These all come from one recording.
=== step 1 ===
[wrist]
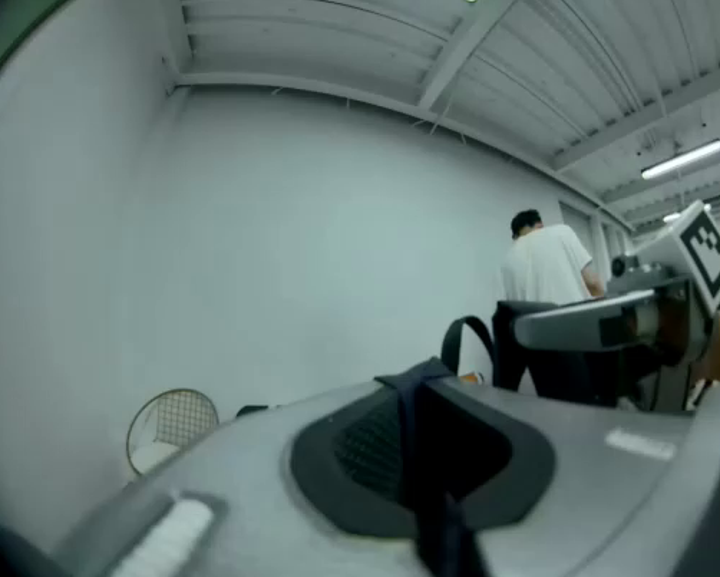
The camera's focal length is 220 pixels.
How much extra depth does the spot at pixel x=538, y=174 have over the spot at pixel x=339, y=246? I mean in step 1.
2 ft
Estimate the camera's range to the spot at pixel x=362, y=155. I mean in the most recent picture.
5 ft
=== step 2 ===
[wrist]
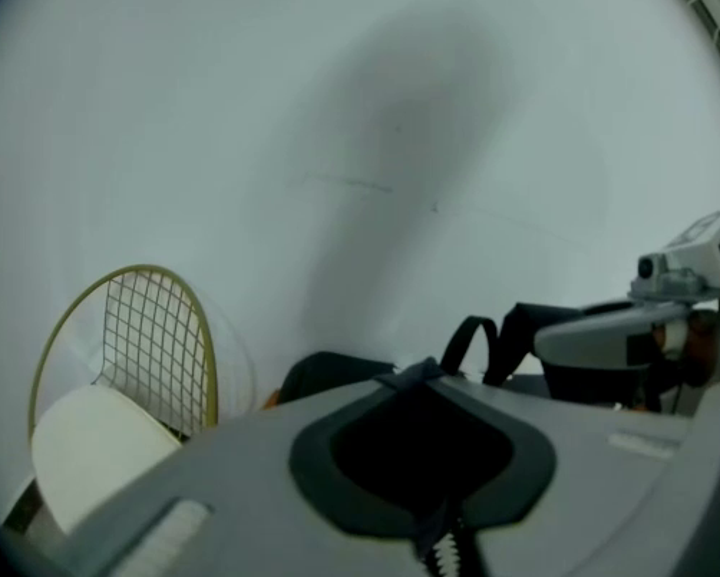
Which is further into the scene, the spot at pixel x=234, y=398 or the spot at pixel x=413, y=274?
the spot at pixel x=234, y=398
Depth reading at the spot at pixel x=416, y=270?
1 ft
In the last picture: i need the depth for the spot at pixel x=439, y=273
1 ft
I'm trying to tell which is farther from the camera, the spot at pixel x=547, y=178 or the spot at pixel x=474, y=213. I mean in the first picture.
the spot at pixel x=547, y=178
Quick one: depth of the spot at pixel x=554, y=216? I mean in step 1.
7 ft
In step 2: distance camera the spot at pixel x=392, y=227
1 ft
